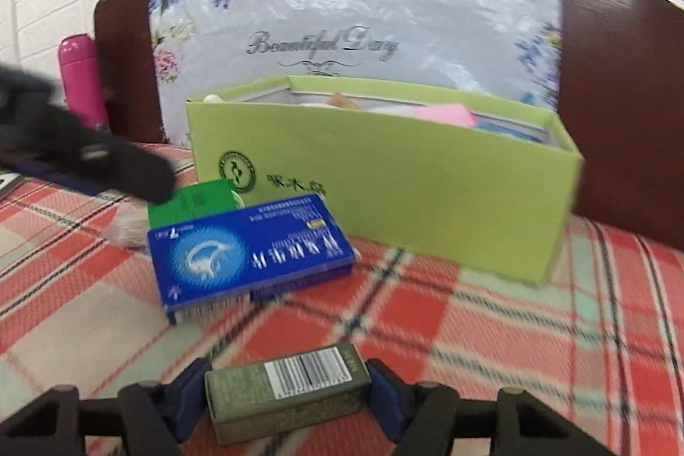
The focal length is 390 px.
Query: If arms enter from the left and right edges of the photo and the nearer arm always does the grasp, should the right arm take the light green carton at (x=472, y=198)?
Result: Yes
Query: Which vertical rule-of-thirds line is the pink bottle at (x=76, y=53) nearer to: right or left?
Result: Left
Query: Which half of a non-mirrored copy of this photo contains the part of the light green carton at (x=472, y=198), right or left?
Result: Right
